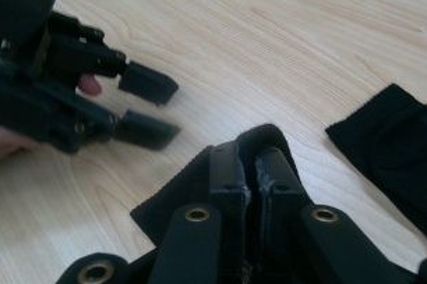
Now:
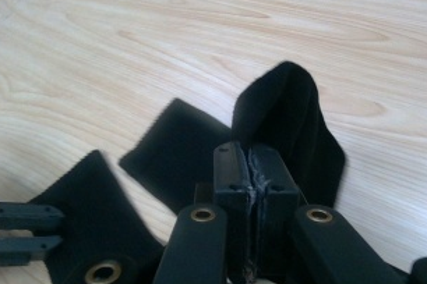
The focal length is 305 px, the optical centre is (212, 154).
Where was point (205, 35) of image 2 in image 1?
[349, 33]
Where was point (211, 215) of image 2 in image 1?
on the gripper
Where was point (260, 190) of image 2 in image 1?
on the gripper
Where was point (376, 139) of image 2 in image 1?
out of view
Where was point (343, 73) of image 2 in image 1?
out of view
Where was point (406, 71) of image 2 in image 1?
out of view
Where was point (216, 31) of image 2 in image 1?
[361, 32]
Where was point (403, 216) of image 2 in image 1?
out of view
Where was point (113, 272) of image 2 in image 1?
on the gripper
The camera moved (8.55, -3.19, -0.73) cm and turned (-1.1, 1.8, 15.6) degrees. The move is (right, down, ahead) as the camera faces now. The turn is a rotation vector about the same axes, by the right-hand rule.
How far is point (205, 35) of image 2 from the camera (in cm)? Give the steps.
In image 1: (349, 33)
Lens distortion: small
Corrected for the turn = (349, 33) rotated by (1.1, -1.8, -15.6) degrees = (301, -3)
Disparity in x = 301 - 205 = 96 px
Pixels from centre = 301 - 212 = 89 px
Depth = (focal length * move right - pixels from centre * move ahead) / disparity = (305 * 8.55 - 89 * (-0.73)) / 96 = (2607.75 - (-64.97)) / 96 = 2672.72 / 96 = 27.8 cm
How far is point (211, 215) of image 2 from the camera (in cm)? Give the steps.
In image 1: it moves with the camera, so can't triangulate
Estimated depth: about 7.4 cm
